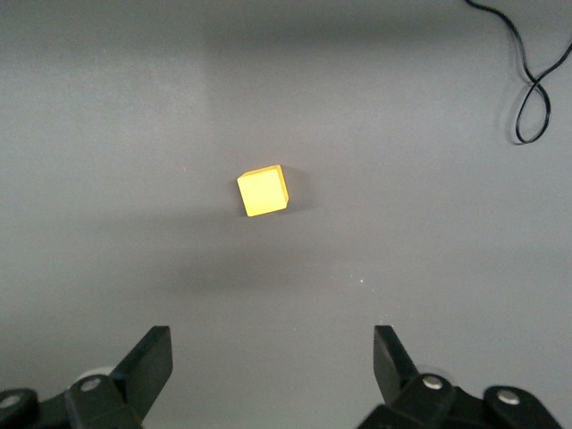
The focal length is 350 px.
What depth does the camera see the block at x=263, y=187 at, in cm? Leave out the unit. 41.7
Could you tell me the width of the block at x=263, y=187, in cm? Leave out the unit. 5.4
